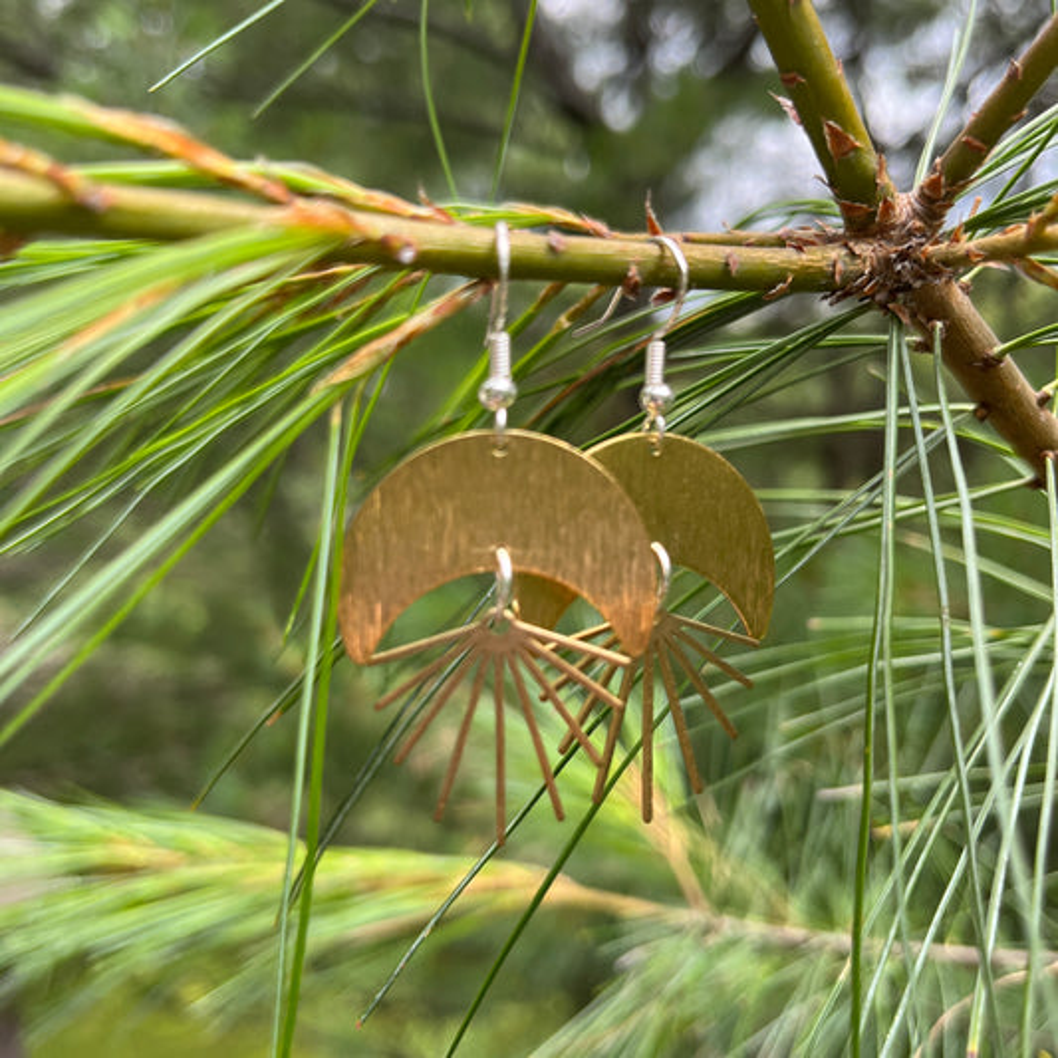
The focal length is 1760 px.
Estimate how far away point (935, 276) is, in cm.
16.8
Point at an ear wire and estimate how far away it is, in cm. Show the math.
Pixel: (499, 342)
Edge pixels: (497, 441), (501, 221)
Size in the image = √((501 − 497)² + (441 − 221)²) = 220 px
True size ≈ 2.0 cm
Distance = focal length × true size ÷ size in the image = 1760 × 2.0 ÷ 220 = 16.0 cm
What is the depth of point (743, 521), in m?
0.171
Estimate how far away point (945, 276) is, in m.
0.168
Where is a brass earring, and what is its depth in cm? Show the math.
Pixel: (501, 540)
Edge pixels: (501, 225), (501, 838)
Size in the image = 838 − 225 = 613 px
True size ≈ 5.4 cm
Distance = focal length × true size ÷ size in the image = 1760 × 5.4 ÷ 613 = 15.5 cm
